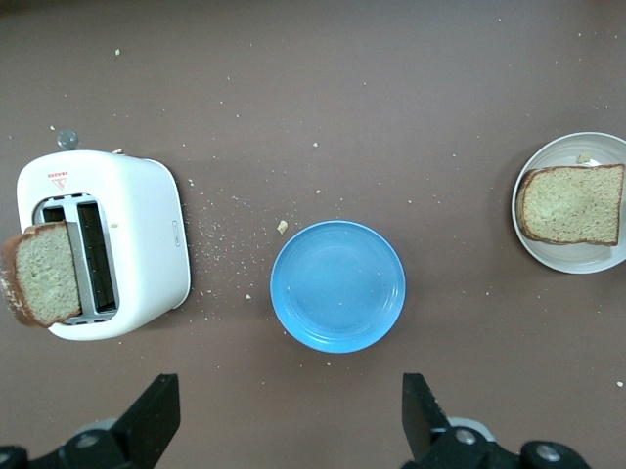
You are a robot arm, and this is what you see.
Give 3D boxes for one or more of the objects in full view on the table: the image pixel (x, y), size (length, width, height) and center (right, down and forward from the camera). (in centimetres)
blue plate: [337, 286]; [19.3, 19.0, 2.1]; [3.6, 7.8, 56.6] cm

